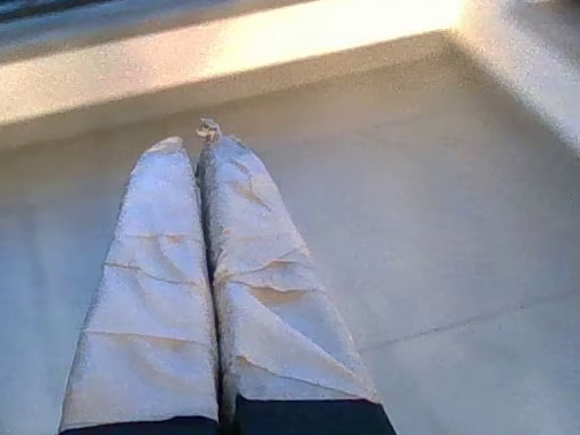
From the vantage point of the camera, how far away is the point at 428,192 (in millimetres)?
1754

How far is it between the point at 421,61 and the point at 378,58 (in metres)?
0.12

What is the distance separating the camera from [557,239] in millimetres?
1680

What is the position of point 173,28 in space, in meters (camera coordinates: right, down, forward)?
(-0.283, -0.454, 1.778)

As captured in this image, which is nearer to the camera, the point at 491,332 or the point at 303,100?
the point at 491,332

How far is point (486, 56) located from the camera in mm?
2001

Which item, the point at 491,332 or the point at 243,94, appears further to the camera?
the point at 243,94

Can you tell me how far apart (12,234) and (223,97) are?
683 millimetres

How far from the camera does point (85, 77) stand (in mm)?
1753

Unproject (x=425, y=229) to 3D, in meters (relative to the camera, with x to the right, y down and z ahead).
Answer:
(0.271, 0.026, 1.677)

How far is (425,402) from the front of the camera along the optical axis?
54.11 inches

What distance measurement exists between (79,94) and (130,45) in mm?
176

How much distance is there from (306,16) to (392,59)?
31.2 cm

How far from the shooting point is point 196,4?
1789 mm

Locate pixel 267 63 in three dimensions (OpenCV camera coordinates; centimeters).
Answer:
(-6.6, -39.9, 197.9)

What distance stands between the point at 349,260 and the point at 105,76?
0.73 m

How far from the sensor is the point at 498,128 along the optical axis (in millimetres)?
1934

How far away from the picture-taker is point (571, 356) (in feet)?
4.84

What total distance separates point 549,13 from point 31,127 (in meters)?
1.22

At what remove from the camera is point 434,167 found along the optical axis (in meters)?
1.82
